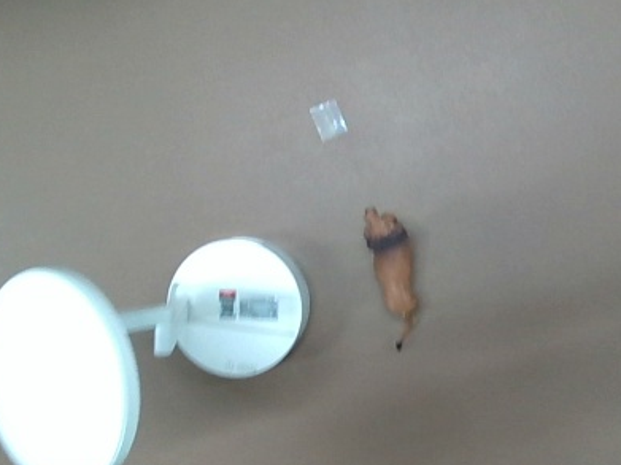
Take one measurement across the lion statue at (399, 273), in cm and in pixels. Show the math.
Real span ~ 3.2 cm
Edges: (377, 279), (414, 269)
Apparent span = sqrt((414 - 377)**2 + (279 - 269)**2) = 38 px
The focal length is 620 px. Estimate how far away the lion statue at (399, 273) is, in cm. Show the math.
Distance = focal length * real span / apparent span = 620 * 3.2 / 38 = 52.2 cm
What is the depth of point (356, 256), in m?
0.546
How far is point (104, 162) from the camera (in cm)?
55.2
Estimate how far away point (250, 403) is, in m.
0.563
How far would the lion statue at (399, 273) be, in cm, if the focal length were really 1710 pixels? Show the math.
Distance = focal length * real span / apparent span = 1710 * 3.2 / 38 = 144.0 cm
